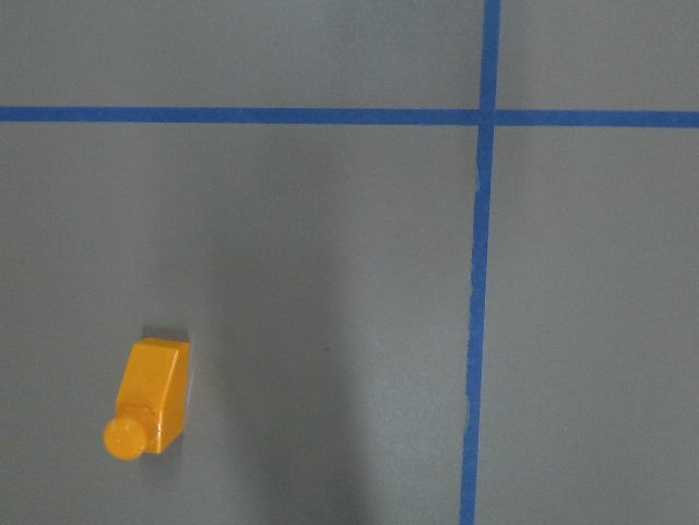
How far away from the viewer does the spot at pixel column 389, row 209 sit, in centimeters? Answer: 32.8 cm
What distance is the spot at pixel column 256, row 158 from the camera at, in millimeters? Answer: 332 mm
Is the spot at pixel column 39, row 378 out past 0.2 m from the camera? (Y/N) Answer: Y
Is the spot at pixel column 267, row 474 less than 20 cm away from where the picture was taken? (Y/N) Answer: N
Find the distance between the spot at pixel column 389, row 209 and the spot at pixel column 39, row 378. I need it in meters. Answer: 0.272 m
